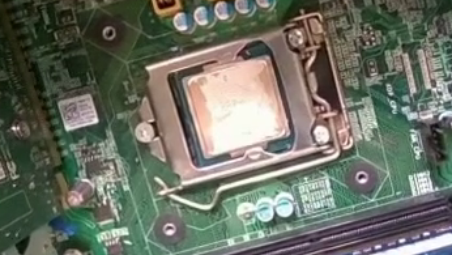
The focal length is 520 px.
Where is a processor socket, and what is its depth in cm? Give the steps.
Location: (244, 111)
Opposite edges: (149, 146), (338, 86)
Span in pixels = √((338 - 149)² + (146 - 86)²) = 198 px
Real span ≈ 7.2 cm
Distance from the camera = focal length × real span / span in pixels = 520 × 7.2 / 198 = 18.9 cm
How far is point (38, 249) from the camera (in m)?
0.166
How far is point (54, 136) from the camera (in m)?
0.190
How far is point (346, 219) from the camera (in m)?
0.192
